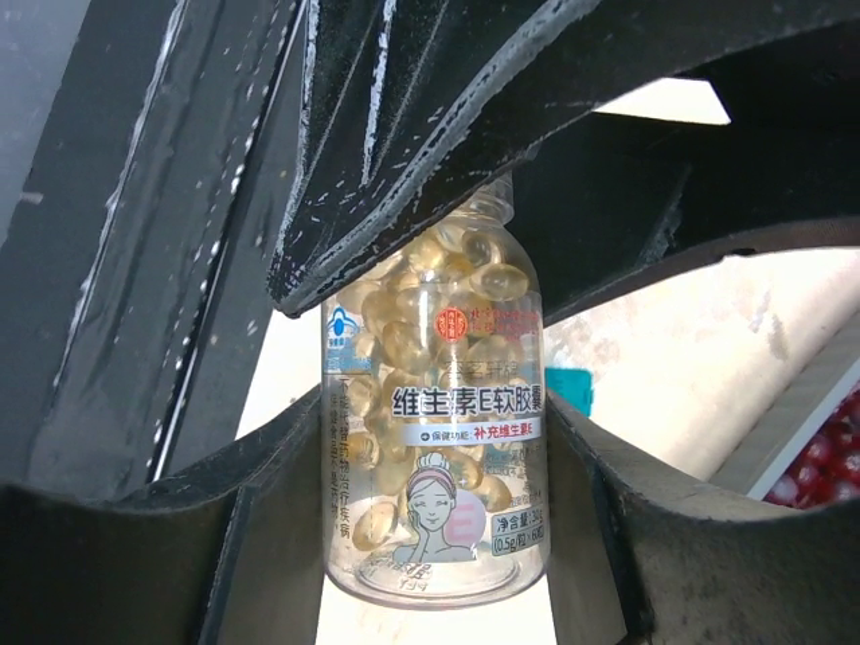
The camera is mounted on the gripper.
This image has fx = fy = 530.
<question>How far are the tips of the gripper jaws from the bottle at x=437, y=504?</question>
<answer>0.055 m.</answer>
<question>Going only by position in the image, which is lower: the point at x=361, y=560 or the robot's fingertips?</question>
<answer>The point at x=361, y=560.</answer>
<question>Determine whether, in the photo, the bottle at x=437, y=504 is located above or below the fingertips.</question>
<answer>Below.</answer>
